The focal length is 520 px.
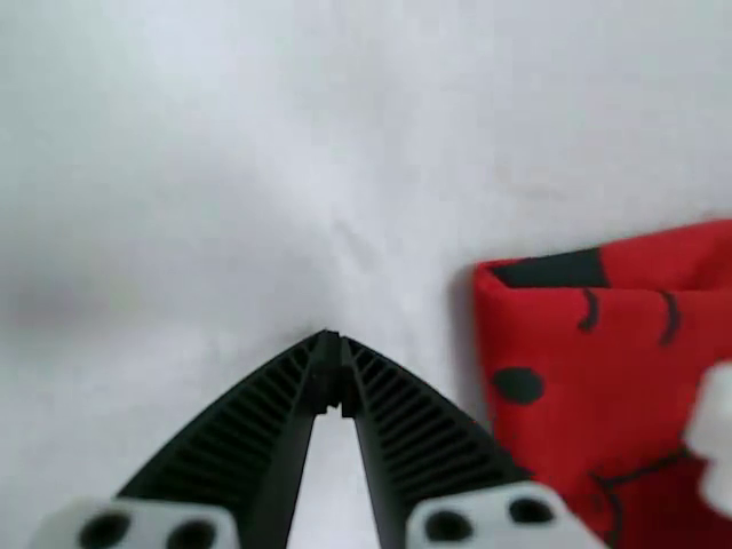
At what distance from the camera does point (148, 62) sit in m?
0.101

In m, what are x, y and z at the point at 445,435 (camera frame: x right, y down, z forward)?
(0.017, 0.030, 0.094)

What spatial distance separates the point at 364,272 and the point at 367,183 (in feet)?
0.068

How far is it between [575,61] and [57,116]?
0.104 meters

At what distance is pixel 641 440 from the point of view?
0.403 ft

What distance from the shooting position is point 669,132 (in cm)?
11.1

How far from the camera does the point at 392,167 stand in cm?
11.1

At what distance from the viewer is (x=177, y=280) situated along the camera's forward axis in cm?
11.8

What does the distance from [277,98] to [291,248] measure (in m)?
0.032

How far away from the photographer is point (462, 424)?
97 millimetres

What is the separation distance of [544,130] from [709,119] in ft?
0.114

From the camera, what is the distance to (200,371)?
0.128m

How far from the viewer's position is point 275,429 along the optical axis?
9.5 cm

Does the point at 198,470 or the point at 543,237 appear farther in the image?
the point at 543,237

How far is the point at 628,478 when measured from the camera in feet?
0.416

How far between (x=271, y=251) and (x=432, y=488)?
2.37 inches

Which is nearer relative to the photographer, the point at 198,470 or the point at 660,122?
the point at 198,470

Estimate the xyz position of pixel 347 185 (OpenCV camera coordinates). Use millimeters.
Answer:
(-1, -18, 112)

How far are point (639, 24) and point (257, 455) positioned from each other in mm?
107

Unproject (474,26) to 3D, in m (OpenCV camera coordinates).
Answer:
(0.023, -0.047, 0.101)
